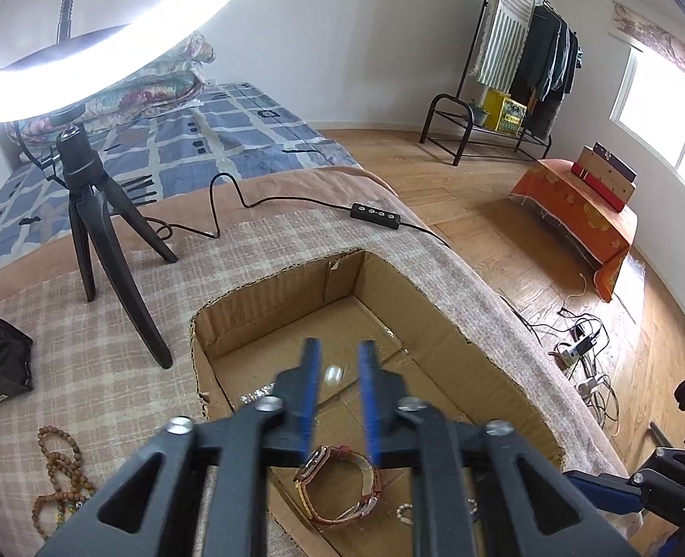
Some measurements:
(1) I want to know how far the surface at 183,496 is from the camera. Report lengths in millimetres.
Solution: Roughly 44 mm.
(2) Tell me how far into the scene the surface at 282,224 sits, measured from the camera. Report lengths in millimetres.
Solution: Roughly 356 mm.
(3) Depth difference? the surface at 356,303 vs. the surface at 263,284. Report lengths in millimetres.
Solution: Roughly 72 mm.
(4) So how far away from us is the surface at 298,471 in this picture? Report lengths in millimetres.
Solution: Roughly 153 mm.
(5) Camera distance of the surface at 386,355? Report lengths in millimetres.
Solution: Roughly 246 mm.
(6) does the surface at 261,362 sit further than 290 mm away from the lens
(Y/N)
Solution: N.
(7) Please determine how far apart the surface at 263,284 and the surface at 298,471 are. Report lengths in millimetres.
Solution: Roughly 135 mm.
